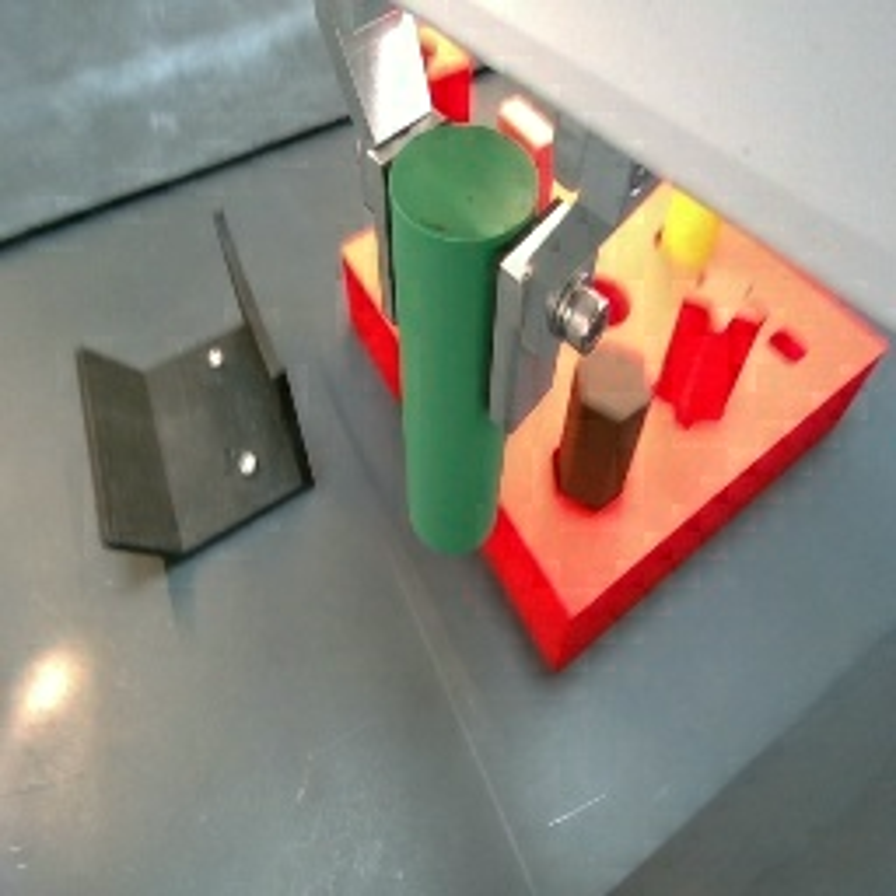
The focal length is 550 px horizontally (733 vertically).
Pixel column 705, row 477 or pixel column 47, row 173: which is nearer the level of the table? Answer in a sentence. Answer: Of pixel column 705, row 477 and pixel column 47, row 173, pixel column 47, row 173 is lower.
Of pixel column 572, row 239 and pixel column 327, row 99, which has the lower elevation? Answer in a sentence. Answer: Of pixel column 572, row 239 and pixel column 327, row 99, pixel column 327, row 99 is lower.
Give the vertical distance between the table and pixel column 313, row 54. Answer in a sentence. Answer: Pixel column 313, row 54 is 3.9 cm above the table.
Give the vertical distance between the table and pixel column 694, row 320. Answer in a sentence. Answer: Pixel column 694, row 320 is 9.1 cm above the table.
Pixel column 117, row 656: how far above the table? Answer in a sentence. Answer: Pixel column 117, row 656 is 0.0 cm above the table.
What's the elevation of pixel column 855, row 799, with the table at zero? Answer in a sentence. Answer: Pixel column 855, row 799 is 3.5 cm above the table.
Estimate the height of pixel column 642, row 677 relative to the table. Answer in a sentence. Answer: Pixel column 642, row 677 is 0.0 cm above the table.
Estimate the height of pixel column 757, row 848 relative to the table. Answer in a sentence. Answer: Relative to the table, the height of pixel column 757, row 848 is 2.6 cm.
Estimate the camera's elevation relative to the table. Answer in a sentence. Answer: The camera is 26.5 cm above the table.
